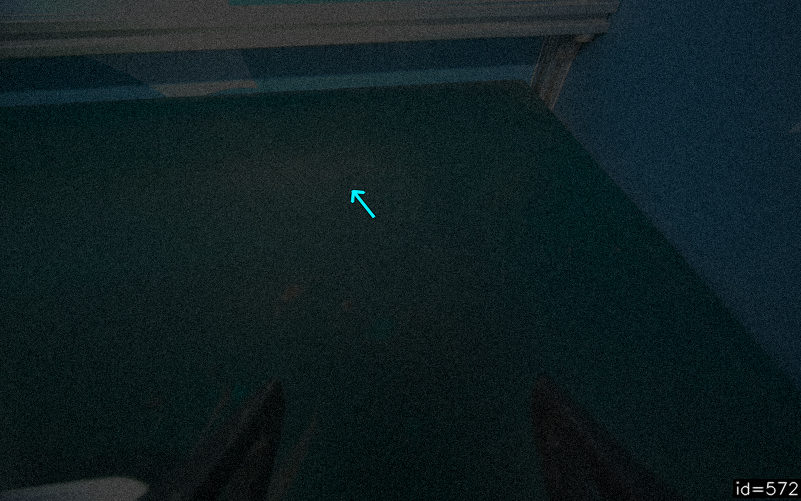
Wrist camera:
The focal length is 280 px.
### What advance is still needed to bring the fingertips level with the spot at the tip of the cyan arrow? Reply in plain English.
Along the tool axis, the spot at the tip of the cyan arrow sits beyond the tool tip by 18.8 cm.

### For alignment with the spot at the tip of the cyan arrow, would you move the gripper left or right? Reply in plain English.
To bring the tool in line with the spot at the tip of the cyan arrow, nudge it left.

